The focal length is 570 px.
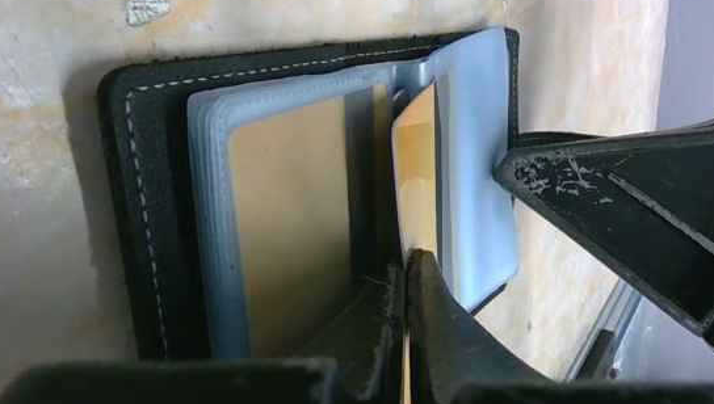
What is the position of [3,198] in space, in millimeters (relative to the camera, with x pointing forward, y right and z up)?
(83, -49, 0)

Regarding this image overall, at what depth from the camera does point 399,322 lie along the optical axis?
9.9 centimetres

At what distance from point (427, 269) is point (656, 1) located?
14.69 inches

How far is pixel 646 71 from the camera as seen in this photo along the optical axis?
1.313 ft

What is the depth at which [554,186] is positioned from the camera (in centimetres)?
18.0

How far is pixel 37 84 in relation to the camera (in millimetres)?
83

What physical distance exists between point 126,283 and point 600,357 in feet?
1.261

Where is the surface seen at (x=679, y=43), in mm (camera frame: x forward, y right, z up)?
(473, 285, 140)

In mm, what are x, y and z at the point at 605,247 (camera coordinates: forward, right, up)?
(175, 80, -15)

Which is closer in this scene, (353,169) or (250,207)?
(250,207)

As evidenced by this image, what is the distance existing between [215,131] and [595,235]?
0.131 meters

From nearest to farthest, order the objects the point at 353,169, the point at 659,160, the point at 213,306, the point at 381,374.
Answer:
1. the point at 381,374
2. the point at 213,306
3. the point at 353,169
4. the point at 659,160

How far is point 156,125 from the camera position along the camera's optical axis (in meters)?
0.092

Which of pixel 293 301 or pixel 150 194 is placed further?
pixel 293 301

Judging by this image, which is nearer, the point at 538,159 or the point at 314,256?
the point at 314,256

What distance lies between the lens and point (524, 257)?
0.260 meters

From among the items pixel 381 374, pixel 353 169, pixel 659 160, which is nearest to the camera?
pixel 381 374

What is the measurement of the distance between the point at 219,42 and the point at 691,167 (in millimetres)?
142

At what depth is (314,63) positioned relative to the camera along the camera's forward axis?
12.0 centimetres

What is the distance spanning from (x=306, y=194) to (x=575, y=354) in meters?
0.319

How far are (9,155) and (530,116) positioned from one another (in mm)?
196

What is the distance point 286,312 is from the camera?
0.119 meters

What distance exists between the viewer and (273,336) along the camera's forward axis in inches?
4.59
